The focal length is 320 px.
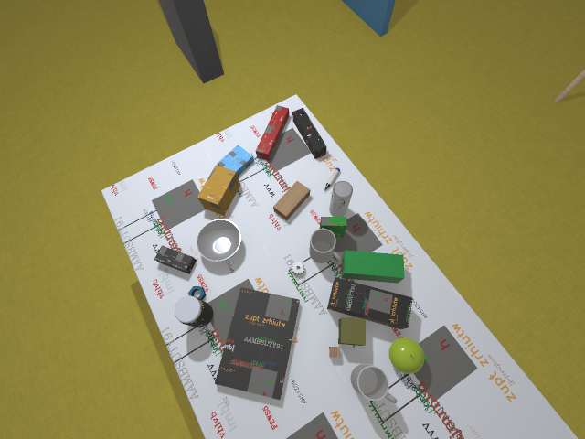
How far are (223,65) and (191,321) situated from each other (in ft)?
5.911

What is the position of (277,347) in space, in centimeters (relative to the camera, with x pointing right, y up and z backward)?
(-3.8, -32.1, -79.5)

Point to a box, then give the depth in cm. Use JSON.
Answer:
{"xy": [370, 304], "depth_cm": 78.6}

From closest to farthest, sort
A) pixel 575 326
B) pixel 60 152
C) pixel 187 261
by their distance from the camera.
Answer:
1. pixel 187 261
2. pixel 575 326
3. pixel 60 152

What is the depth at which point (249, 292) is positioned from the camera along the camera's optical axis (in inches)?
33.52

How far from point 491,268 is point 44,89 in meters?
2.755

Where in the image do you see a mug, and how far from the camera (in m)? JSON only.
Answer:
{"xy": [371, 382], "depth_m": 0.777}

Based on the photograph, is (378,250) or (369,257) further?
(378,250)

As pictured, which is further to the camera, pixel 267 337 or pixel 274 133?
pixel 274 133

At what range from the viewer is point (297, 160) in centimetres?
103.8

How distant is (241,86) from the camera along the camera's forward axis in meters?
1.970

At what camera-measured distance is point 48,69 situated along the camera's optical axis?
2.078 m

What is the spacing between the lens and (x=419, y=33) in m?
2.107

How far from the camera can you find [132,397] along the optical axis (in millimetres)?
1320

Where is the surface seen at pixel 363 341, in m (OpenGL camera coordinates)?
(0.170, -0.292, -0.763)

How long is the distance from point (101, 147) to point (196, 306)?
4.936 feet

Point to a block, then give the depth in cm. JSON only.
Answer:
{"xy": [373, 266], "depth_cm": 83.0}

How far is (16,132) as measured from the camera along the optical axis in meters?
1.882

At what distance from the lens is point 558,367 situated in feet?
4.321

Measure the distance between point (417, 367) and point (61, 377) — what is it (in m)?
1.454
